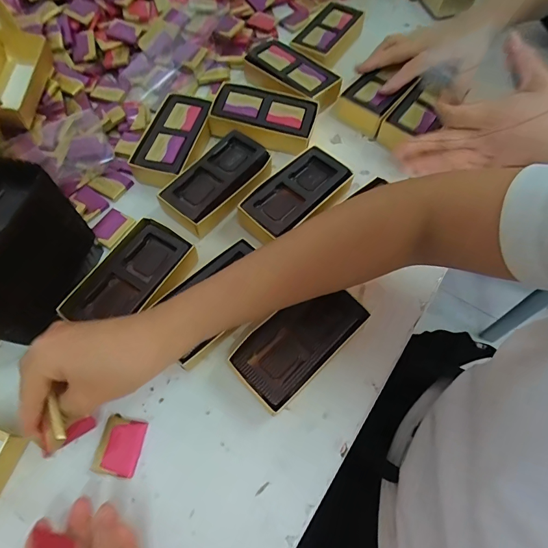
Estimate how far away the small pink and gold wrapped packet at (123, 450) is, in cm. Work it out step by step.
Edge pixels: (128, 419), (111, 475)
Physical span: about 4.6 cm
Span in pixels = sqrt((128 - 111)^2 + (475 - 419)^2) = 59 px
Focal length: about 380 px
Distance = focal length * physical span / span in pixels = 380 * 4.6 / 59 = 29.6 cm
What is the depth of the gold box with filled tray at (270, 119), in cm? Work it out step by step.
Edge pixels: (211, 106), (311, 130)
Physical span: about 11.9 cm
Span in pixels = sqrt((311 - 211)^2 + (130 - 106)^2) = 103 px
Distance = focal length * physical span / span in pixels = 380 * 11.9 / 103 = 43.9 cm
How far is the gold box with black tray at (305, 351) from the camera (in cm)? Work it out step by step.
Edge pixels: (249, 388), (347, 291)
Physical span: about 11.7 cm
Span in pixels = sqrt((347 - 249)^2 + (388 - 291)^2) = 138 px
Distance = focal length * physical span / span in pixels = 380 * 11.7 / 138 = 32.2 cm
